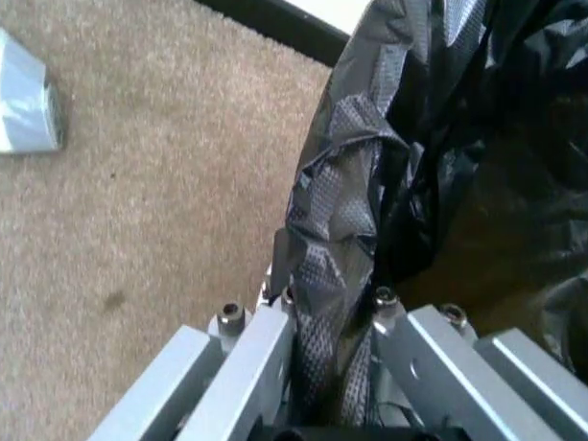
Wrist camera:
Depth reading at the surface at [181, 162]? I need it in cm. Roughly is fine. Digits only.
37

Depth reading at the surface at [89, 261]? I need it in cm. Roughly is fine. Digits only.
30

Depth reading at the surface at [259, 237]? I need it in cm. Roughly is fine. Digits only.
39

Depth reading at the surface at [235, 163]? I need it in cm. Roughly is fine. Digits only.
39

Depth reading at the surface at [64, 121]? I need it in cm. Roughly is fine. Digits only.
32

